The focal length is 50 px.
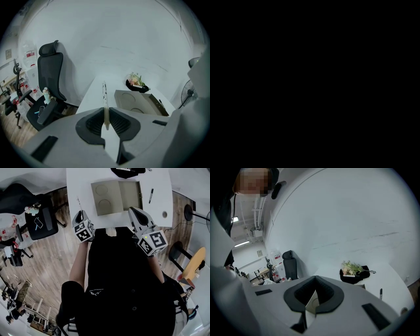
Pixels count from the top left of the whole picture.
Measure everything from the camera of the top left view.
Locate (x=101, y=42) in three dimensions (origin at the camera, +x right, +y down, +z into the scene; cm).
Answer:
(-3.9, -38.2, 37.9)

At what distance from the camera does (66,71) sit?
20.92 inches

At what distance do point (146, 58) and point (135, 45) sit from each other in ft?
0.62

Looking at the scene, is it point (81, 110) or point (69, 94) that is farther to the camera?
point (69, 94)

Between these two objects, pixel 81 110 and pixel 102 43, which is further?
pixel 102 43

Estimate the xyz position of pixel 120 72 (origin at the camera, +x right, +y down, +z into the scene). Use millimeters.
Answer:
(167, -116, 513)

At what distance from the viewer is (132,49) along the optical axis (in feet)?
1.28

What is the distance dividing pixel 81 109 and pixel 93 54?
47.0cm

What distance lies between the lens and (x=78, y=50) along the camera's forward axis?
1.357 feet

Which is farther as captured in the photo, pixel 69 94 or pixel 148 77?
pixel 69 94

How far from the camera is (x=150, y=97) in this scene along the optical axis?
0.34 m

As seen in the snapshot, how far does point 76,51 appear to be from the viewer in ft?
1.39

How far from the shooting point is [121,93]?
0.28 metres

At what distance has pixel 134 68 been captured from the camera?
0.48 meters

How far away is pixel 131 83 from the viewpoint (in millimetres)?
445

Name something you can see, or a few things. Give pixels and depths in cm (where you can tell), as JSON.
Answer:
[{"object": "box", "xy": [134, 102], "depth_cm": 23.1}, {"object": "pen", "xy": [104, 95]}]

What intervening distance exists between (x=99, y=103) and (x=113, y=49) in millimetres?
466

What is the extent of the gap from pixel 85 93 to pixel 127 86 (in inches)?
21.76
